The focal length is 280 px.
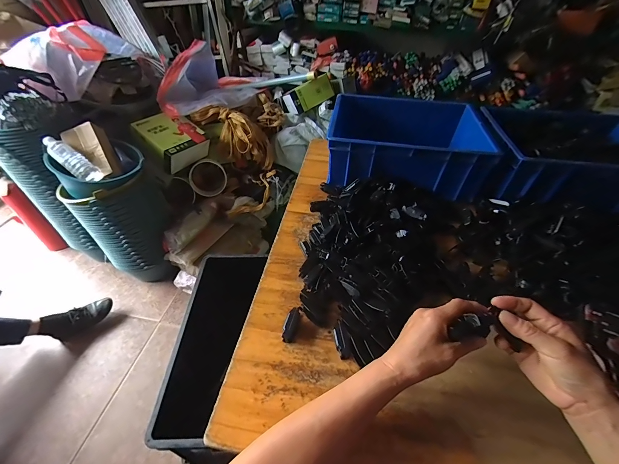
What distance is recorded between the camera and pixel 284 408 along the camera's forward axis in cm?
33.9

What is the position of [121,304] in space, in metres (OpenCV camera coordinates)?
(-0.846, 0.327, 1.268)

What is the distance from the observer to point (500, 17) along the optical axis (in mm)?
1140

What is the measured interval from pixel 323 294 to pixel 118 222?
0.96 metres

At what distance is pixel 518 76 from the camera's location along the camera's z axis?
4.532 feet

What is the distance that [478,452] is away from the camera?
1.018ft

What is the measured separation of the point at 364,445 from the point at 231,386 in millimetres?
170

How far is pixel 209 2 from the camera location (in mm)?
1446

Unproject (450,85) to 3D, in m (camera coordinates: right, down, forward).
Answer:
(0.754, -0.783, 1.509)

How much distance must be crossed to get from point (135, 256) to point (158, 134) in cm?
53.9

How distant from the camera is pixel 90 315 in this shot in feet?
3.84

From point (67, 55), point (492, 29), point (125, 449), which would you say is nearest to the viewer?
point (125, 449)

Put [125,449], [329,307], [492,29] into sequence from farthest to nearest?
[492,29] → [125,449] → [329,307]

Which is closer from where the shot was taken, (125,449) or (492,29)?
(125,449)

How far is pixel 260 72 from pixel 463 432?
1.98 m

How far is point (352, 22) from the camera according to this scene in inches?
57.46

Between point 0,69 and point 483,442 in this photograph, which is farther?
point 0,69

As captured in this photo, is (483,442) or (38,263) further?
(38,263)

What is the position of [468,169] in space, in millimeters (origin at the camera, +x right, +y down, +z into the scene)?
(316, -125, 563)

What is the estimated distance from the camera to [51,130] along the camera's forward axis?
99.1cm

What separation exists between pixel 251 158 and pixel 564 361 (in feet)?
4.64

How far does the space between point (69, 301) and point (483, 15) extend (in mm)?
2244

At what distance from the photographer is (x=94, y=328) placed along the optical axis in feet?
3.90
